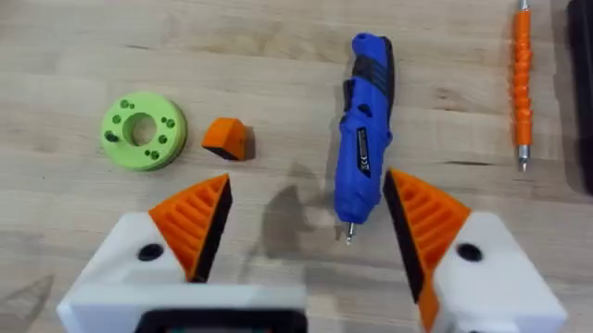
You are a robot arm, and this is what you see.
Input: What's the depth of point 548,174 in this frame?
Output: It's 37.6 cm away.
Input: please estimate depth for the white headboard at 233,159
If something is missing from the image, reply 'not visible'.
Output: not visible
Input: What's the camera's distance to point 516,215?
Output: I'd estimate 37.0 cm.
